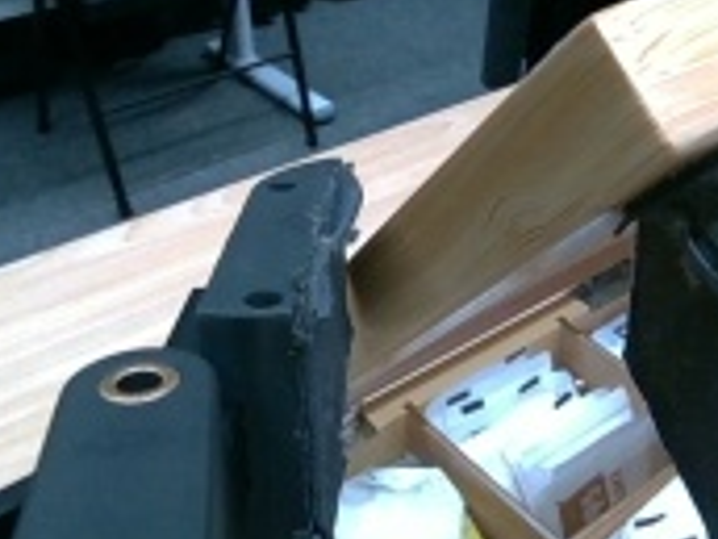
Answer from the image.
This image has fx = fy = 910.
The camera is separated from point (27,353) by 17.0 in.
The camera sees point (265,495) at a depth of 3.4 in.
Point (386,43) and point (402,444) sit about 89.0 in from each other.
The image puts point (386,64) at a depth of 92.3 in.
Of point (402,444) and point (265,152), the more distant from the viewpoint is point (265,152).
Point (573,499) lies at roughly 10.6 in from the camera.
A straight line from point (265,152) to point (265,495) would be 75.8 in long.
The distance between the lens and point (386,43) is 96.2 in.
